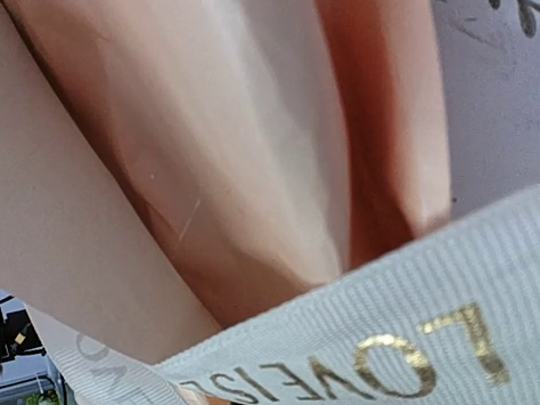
**Question:** depth from camera for the spot at (391, 213)
**Answer:** 76 millimeters

**Question:** How far from the camera would you say the spot at (203, 105) is?
**Answer:** 74 millimeters

**Question:** Where along the depth axis is the spot at (316, 72), counting from the camera?
**Answer:** 67 millimeters

**Question:** Looking at this photo, what's the depth of the spot at (101, 219)?
**Answer:** 85 millimeters

